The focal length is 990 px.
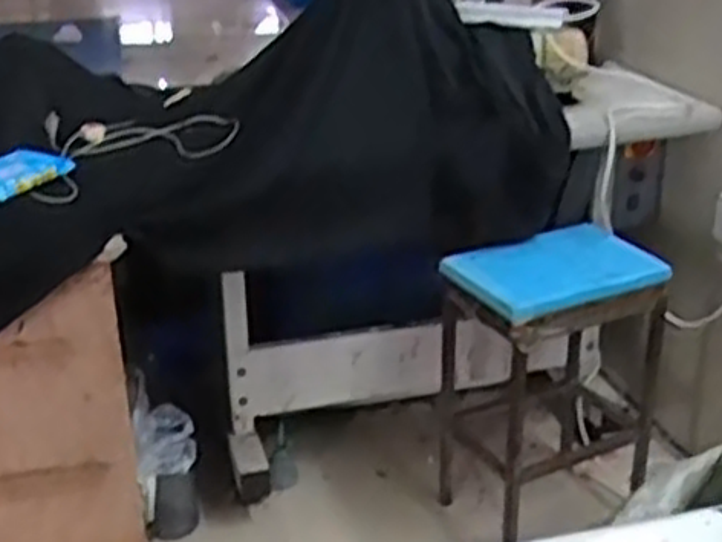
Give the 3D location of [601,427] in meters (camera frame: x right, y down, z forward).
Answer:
(0.465, 0.303, 1.932)

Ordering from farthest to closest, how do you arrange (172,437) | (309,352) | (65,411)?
1. (309,352)
2. (172,437)
3. (65,411)

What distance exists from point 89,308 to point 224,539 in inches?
22.61

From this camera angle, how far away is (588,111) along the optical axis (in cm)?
173.2

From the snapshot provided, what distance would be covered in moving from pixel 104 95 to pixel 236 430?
66.6 centimetres

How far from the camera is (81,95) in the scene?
5.577 ft

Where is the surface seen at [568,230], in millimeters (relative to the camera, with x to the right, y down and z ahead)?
(360, -71, 1738)

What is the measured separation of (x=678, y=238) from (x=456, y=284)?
1.536ft

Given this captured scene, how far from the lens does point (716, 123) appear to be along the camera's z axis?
65.79 inches

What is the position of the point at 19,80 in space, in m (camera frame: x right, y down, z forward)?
(-0.579, -0.323, 1.662)

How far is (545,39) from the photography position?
1755 mm

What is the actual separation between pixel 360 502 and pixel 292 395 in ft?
0.804

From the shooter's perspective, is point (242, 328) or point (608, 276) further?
point (242, 328)

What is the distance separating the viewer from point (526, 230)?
1.754 m

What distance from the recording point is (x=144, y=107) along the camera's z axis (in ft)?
5.709

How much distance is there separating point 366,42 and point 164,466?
0.794m

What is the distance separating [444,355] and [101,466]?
25.46 inches

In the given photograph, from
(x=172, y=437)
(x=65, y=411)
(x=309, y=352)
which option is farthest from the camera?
(x=309, y=352)

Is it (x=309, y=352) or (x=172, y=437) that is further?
(x=309, y=352)

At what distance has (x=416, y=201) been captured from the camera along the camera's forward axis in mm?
1771

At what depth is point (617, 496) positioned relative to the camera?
75.11 inches

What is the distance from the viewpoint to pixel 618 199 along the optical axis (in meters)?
1.915

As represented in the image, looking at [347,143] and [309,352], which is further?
[309,352]
